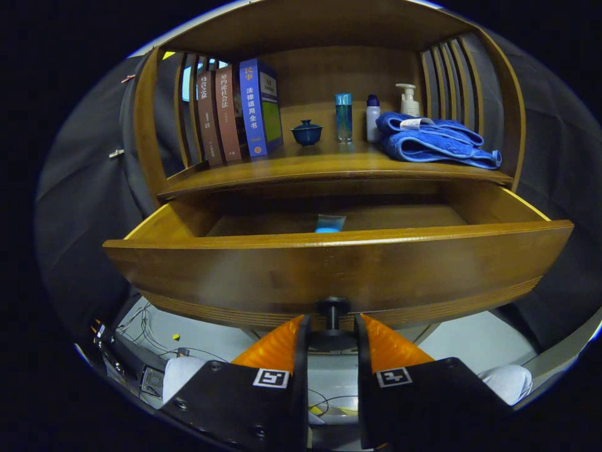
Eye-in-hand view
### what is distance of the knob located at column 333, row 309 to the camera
126 mm

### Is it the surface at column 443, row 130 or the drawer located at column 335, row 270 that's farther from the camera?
the surface at column 443, row 130

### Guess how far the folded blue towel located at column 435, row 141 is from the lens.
207 mm

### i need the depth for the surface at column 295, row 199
426 mm

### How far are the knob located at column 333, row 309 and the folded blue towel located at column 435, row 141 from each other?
261 mm

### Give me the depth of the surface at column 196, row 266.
136 mm

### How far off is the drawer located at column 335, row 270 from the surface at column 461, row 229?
86 mm

